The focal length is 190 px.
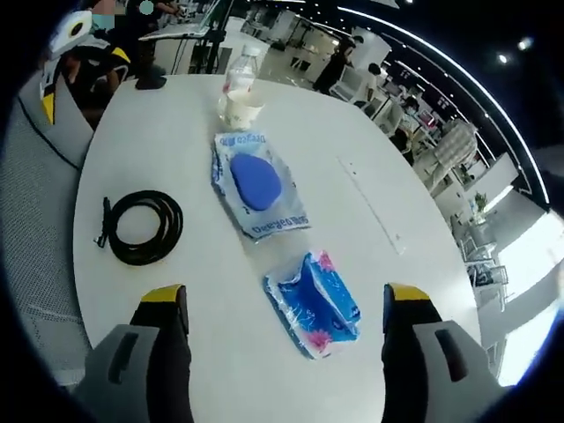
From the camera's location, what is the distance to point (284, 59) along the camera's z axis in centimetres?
413.9

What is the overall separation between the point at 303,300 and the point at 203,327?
12.6 centimetres

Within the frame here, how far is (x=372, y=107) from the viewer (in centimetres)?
297.0

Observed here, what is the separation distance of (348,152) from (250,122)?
0.319 meters

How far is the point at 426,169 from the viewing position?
203.8 cm

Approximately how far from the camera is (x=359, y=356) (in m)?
0.201

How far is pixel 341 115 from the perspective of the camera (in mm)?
693

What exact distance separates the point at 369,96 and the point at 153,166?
314.3cm

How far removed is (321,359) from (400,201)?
0.497 meters

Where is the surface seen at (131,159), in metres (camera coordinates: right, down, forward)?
(-0.256, -0.082, 0.225)

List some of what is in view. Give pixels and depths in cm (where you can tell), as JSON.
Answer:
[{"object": "white worktop", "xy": [379, 264], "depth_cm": 32.0}, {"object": "water bottle", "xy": [241, 69]}, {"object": "blue tissue pack", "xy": [313, 304], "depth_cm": 20.7}, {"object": "cable", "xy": [141, 227]}]

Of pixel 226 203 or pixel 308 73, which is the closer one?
pixel 226 203

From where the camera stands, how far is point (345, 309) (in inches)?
8.63

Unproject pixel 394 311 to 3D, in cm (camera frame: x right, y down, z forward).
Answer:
(5.6, 5.3, 7.2)

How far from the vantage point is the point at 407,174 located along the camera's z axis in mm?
683

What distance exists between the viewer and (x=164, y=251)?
0.595 feet

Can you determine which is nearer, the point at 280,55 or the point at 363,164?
the point at 363,164

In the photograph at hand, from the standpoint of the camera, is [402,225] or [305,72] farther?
[305,72]
